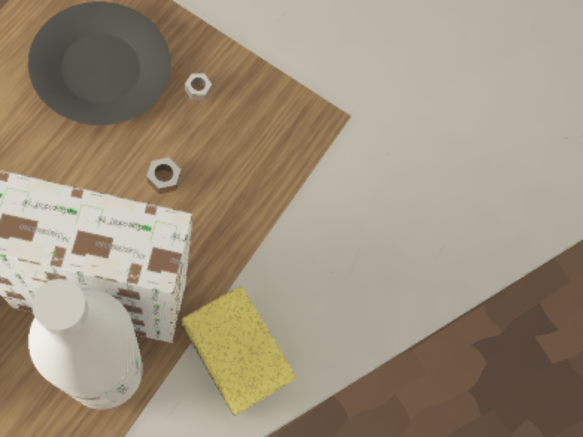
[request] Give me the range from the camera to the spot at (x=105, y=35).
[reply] 79.0 centimetres
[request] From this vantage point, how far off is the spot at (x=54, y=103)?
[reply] 74.0 centimetres
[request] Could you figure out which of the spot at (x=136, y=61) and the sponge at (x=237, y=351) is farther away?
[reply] The spot at (x=136, y=61)
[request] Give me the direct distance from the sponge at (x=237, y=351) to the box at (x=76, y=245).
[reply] 23.6 centimetres
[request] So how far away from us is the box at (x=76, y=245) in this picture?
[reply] 49.1 centimetres
